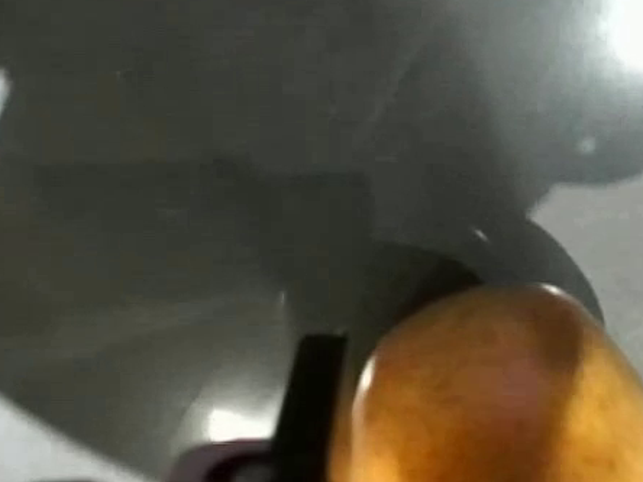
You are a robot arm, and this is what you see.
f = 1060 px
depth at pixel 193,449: 23.2 cm
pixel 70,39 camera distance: 20.7 cm
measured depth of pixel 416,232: 23.2 cm
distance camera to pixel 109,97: 21.1 cm
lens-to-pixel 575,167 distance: 23.7 cm
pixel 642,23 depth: 23.2 cm
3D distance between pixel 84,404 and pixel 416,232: 7.8 cm
